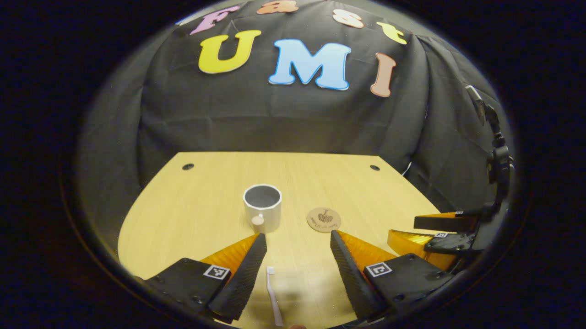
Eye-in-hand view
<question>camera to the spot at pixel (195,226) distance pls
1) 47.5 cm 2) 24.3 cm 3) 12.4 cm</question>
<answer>2) 24.3 cm</answer>
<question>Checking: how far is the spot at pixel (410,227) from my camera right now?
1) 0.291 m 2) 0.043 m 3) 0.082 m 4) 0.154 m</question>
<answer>1) 0.291 m</answer>
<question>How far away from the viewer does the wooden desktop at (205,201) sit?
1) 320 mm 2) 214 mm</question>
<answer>1) 320 mm</answer>
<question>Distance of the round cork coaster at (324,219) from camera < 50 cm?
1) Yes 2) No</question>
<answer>1) Yes</answer>
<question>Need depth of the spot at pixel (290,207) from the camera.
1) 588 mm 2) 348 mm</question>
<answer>2) 348 mm</answer>
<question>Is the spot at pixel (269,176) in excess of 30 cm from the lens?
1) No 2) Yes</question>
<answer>2) Yes</answer>
